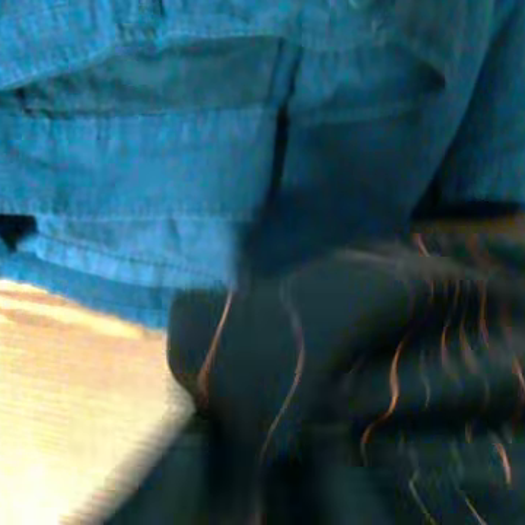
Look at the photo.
in this photo, which way does the blue garment at pixel <114, 148> have to slide to end up at the cloth at pixel <454, 378>: right or left?
Options: left | right
Answer: right
Is the cloth at pixel <454, 378> down or up from the blue garment at pixel <114, 148>, going by the image?
Options: down | up
Answer: down
